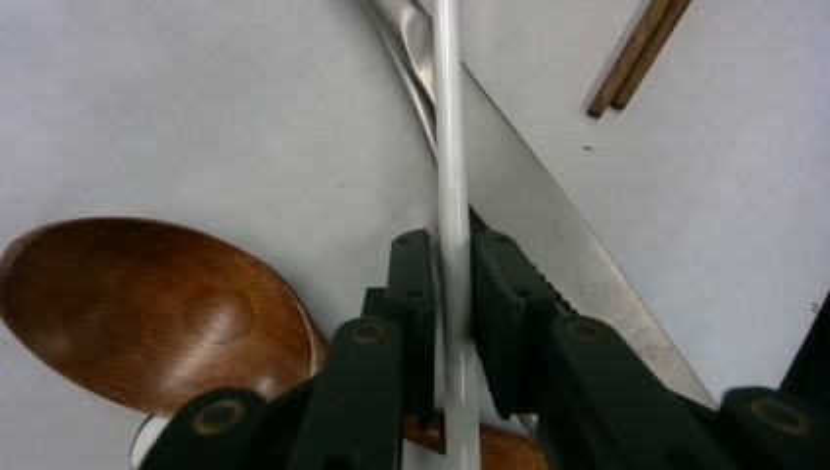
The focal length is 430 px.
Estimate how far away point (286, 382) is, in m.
0.098
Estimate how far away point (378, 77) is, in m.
0.115
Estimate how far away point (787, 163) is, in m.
0.133
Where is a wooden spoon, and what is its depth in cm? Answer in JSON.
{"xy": [159, 318], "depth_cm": 9.8}
